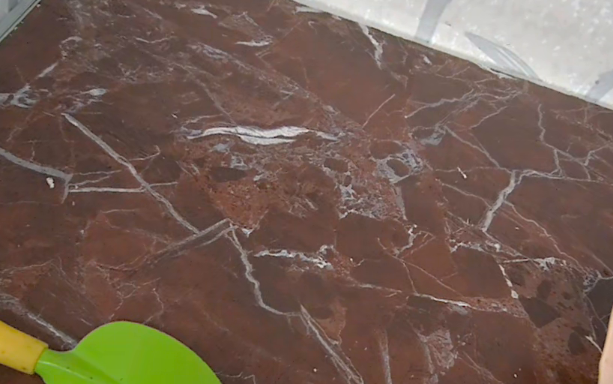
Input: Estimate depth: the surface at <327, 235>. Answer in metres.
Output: 0.372 metres
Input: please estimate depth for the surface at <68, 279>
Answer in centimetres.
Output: 31.3 centimetres
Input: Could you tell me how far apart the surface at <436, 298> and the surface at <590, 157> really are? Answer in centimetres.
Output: 24.6 centimetres
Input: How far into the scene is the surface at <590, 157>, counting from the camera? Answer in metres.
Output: 0.489 metres
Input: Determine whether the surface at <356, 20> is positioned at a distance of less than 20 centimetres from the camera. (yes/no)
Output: no
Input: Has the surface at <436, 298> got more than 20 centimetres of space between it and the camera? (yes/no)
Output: yes
